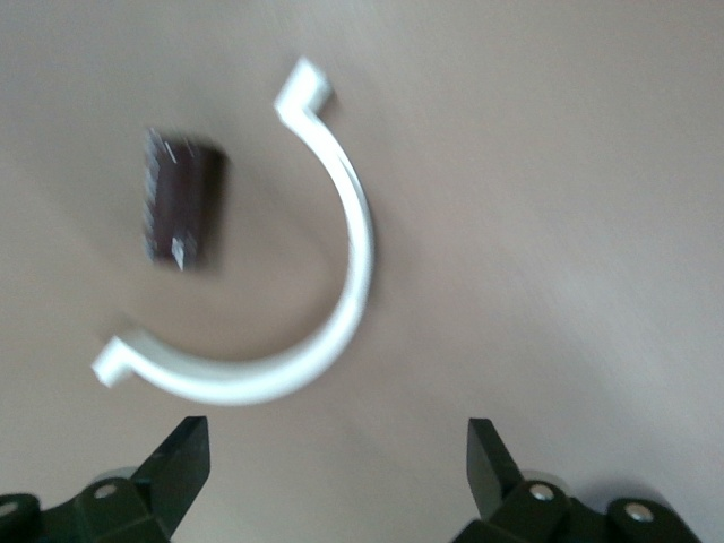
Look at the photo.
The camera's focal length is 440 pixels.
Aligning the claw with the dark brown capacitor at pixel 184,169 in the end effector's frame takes 3 in left and 4 in up.
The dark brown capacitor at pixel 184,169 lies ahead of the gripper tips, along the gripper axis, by 2 in.
